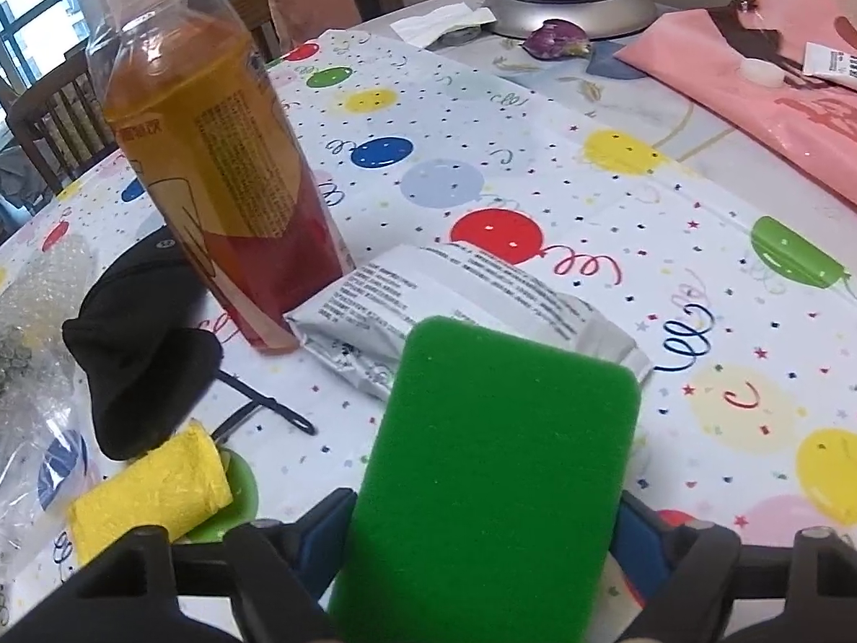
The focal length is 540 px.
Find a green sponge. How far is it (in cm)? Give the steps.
Location: (498, 480)
Edge pixels: (365, 473), (609, 541)
Size in the image = √((609 - 365)² + (541 - 473)²) = 253 px
Physical size ≈ 6.4 cm
Depth = focal length × physical size / size in the image = 540 × 6.4 / 253 = 13.7 cm
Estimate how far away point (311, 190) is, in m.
0.204
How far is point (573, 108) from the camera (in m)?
0.329
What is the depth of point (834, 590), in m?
0.078
